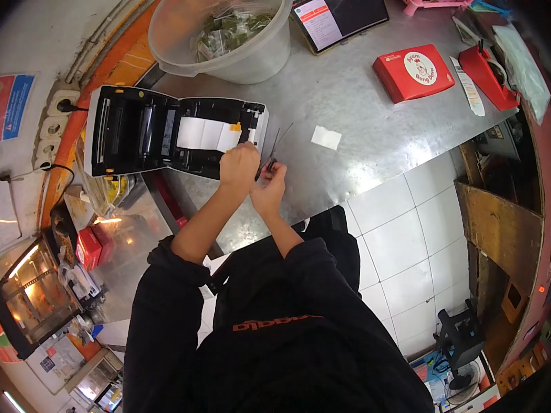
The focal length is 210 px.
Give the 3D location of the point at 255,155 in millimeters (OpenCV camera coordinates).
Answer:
(-33, -87, 353)

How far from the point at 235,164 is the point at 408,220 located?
1.191 metres

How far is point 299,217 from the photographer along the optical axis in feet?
1.629

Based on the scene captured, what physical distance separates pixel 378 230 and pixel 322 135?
95.2 cm

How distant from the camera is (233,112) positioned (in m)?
0.403

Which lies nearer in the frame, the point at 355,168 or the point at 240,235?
the point at 355,168

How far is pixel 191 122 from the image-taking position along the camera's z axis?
376 mm

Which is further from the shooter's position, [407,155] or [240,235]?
[240,235]

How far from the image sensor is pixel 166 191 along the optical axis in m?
0.541

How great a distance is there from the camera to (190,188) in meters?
0.538

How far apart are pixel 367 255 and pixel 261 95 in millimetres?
1156

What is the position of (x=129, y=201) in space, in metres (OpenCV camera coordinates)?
(-0.422, -0.021, 0.511)

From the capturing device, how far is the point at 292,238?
0.385 meters

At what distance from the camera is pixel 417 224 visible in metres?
1.123

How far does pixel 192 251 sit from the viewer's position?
0.267 m

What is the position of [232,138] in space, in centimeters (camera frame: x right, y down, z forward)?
(-8.6, -13.7, 40.7)

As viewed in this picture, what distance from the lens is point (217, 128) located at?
403mm

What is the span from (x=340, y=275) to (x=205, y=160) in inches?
16.08

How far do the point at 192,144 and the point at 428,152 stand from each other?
0.536 m

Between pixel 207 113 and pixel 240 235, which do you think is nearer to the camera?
pixel 207 113

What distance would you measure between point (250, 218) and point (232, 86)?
0.344m
